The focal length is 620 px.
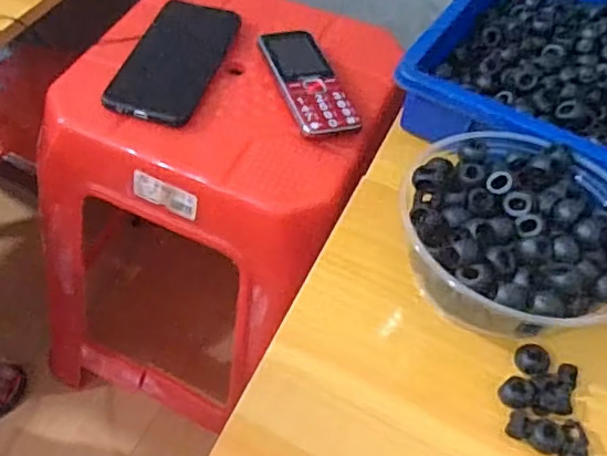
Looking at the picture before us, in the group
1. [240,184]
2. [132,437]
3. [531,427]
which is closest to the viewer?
[531,427]

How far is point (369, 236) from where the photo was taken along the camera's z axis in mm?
436

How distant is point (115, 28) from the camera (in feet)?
1.928

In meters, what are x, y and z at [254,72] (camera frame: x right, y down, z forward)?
(-0.049, -0.141, 0.570)

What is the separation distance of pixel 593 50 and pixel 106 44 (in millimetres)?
400

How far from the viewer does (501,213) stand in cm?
38.3

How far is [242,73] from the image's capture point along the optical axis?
56.7 centimetres

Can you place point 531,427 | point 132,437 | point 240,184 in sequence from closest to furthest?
point 531,427, point 240,184, point 132,437

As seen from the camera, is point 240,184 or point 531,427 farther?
point 240,184

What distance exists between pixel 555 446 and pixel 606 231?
120 mm

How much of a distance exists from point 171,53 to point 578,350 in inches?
15.72

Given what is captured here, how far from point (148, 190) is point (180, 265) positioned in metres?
0.541

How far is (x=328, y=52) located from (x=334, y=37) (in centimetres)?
2.5

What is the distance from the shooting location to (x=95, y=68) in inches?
21.00

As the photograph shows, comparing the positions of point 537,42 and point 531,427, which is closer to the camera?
point 531,427

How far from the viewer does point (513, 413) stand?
0.366m

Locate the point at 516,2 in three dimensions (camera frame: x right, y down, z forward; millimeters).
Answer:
(171, -188, 571)

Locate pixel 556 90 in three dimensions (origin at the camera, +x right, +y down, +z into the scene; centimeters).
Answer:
(16.6, -9.4, 47.0)

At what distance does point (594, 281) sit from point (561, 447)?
88mm

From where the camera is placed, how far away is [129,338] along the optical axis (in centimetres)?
101.5

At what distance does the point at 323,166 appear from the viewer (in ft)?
1.703

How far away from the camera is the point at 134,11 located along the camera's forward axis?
0.605 m
